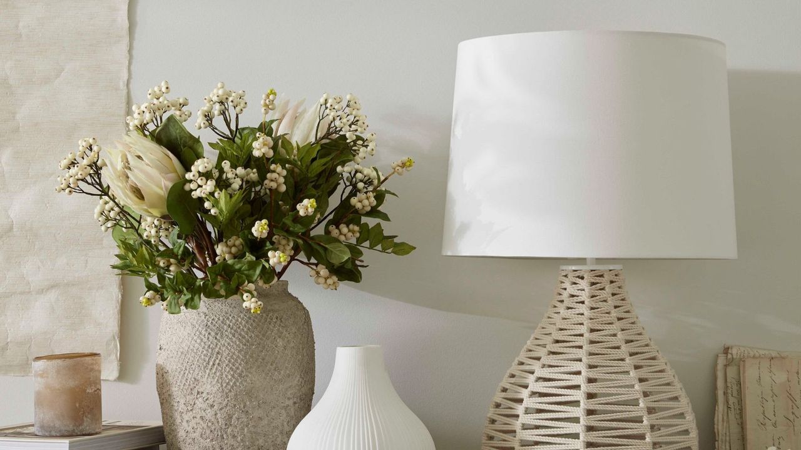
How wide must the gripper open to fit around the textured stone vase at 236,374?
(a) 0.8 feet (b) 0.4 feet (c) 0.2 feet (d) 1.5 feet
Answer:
a
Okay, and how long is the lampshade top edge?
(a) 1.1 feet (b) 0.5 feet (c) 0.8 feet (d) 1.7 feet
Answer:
a
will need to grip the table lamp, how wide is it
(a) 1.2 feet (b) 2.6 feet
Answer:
a
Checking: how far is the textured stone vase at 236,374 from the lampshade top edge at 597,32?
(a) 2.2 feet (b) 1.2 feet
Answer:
a
